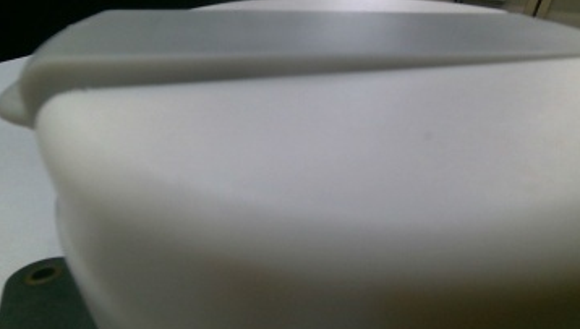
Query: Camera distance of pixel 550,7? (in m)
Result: ~1.101 m
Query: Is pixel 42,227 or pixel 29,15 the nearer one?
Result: pixel 42,227
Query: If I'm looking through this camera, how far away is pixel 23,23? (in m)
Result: ~0.764 m
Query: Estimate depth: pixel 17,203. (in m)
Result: ~0.219 m
